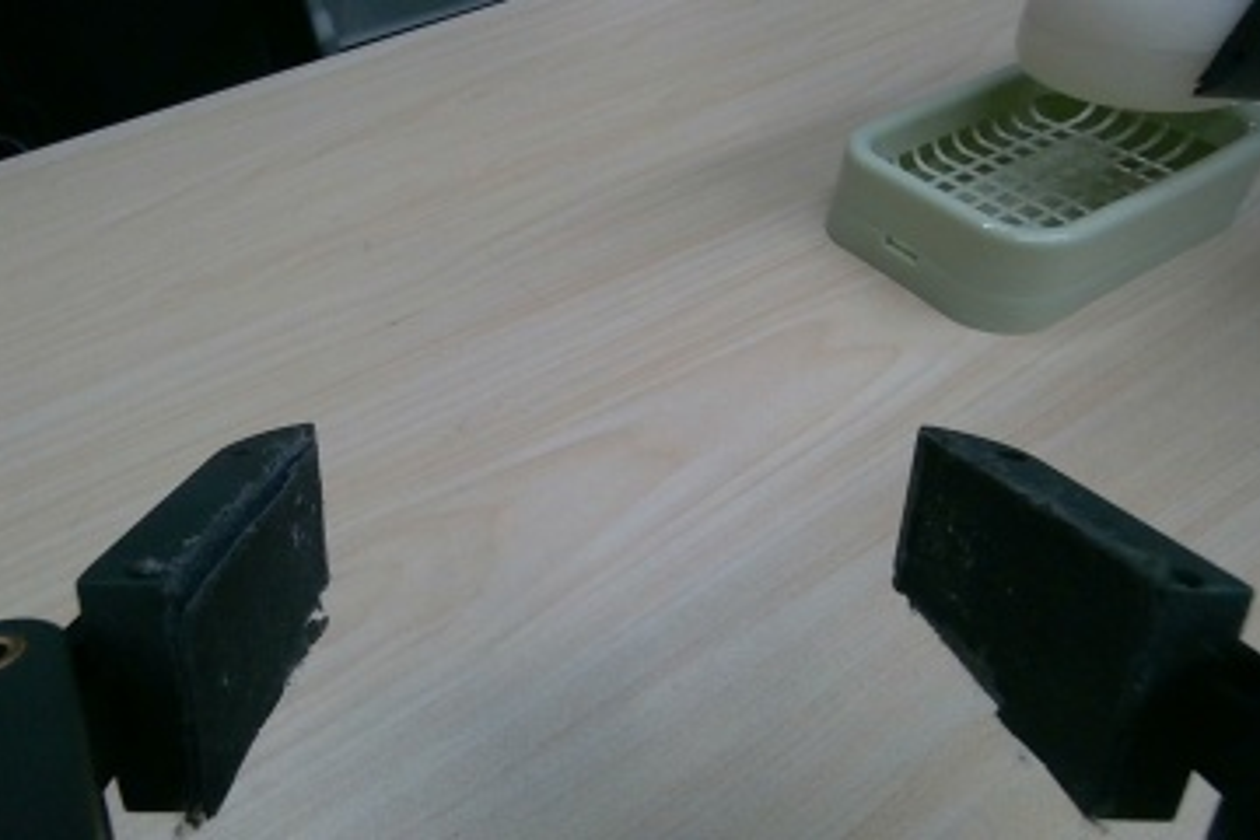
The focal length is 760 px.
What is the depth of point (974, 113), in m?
0.279
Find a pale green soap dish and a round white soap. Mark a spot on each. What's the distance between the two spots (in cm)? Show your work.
Pale green soap dish: at (1023, 194), depth ≈ 25.3 cm
Round white soap: at (1121, 54), depth ≈ 20.6 cm
Offset in the image plane ≈ 2.5 cm
Depth offset = 25.3 − 20.6 = 4.7 cm
Straight-line distance = √(offset in the image plane² + depth offset²) = √(2.5² + 4.7²) = 5.3 cm
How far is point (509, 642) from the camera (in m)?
0.186
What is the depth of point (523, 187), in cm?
32.1
